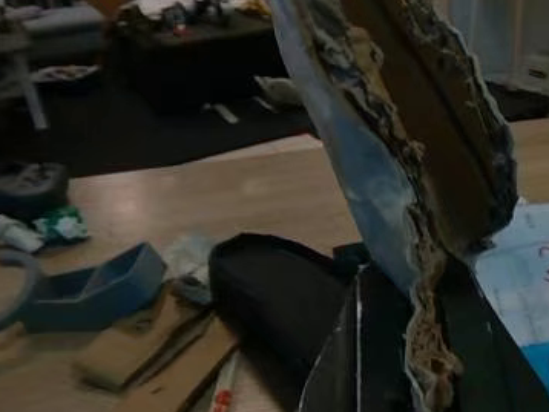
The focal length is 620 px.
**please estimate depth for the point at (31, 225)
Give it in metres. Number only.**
0.594

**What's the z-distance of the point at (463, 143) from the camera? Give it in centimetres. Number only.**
10.1

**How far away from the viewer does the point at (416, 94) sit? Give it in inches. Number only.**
3.9

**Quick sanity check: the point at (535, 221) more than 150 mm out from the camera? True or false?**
True

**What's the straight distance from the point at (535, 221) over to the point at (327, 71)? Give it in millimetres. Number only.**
292

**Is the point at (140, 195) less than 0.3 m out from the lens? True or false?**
False

